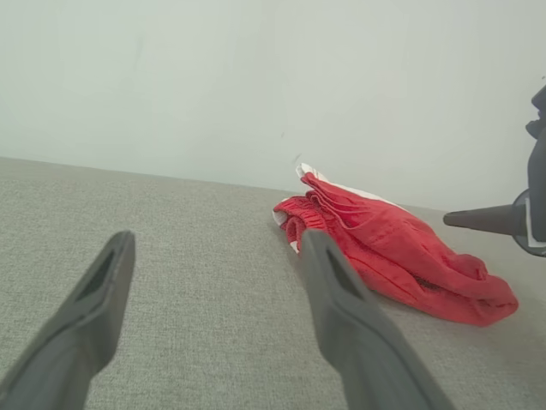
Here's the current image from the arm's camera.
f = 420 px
Between the spot at (382, 233) and the spot at (460, 102), the nearer to the camera turns out to be the spot at (382, 233).
In this image, the depth of the spot at (160, 140) is roughly 65 centimetres.
The camera sees the spot at (387, 110) at a depth of 73 centimetres.
Measured in 3D, the distance from the spot at (382, 233) to the spot at (160, 140) is 43 centimetres.
From the viewpoint of this photo, the spot at (387, 258) is 35 centimetres away.
In this image, the depth of the spot at (523, 231) is roughly 32 centimetres.
The spot at (148, 227) has a depth from the camera of 36 centimetres.
The direct distance between the spot at (387, 258) and the spot at (387, 110) works out to 44 centimetres.
